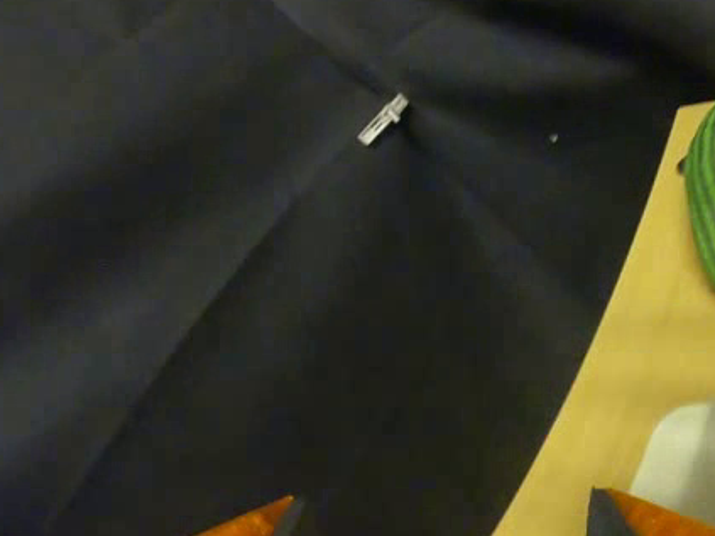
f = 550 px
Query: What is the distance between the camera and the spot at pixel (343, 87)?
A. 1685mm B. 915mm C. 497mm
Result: B
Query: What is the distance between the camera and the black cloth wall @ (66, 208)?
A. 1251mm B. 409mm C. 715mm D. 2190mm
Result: C
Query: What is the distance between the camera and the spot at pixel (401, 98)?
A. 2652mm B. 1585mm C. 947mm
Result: C
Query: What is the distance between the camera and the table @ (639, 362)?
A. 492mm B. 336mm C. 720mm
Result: A
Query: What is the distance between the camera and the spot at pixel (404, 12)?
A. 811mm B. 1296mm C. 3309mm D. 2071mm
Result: A
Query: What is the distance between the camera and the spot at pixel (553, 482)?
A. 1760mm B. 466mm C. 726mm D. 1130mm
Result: B
